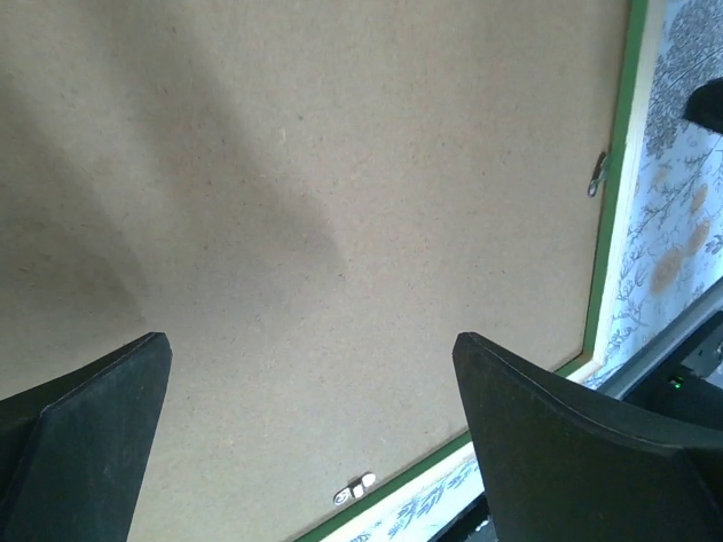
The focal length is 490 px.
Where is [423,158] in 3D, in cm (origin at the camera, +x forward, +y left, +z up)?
(19.2, -2.3, 4.3)

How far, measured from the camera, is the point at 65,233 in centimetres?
12.5

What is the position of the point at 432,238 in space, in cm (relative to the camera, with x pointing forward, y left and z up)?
(21.2, -2.9, 1.3)

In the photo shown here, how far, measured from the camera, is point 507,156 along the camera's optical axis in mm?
223

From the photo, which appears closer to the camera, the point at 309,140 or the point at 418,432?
the point at 309,140

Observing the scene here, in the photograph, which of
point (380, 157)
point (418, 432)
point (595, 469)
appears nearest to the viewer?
point (595, 469)

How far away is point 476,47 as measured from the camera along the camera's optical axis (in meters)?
0.189

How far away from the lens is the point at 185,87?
130 millimetres

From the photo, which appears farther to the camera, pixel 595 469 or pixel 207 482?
pixel 207 482

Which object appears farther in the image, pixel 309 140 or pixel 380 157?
pixel 380 157

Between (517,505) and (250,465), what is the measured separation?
0.121m

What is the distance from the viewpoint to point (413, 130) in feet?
0.605

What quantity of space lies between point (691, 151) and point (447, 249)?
23.1 centimetres

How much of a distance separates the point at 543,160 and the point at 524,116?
0.097ft

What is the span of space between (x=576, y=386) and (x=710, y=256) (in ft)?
1.345

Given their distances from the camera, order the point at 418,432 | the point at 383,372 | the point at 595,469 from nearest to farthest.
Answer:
1. the point at 595,469
2. the point at 383,372
3. the point at 418,432

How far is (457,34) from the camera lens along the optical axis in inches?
7.17

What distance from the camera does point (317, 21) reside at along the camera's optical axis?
147 mm

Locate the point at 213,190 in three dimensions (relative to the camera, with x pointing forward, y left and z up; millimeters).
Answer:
(145, 45, 24)

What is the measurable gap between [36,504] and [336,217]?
125 mm

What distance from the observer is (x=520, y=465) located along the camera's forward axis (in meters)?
0.104

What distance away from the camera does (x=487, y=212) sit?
0.748 ft

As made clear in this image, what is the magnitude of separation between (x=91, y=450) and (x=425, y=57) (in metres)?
0.158
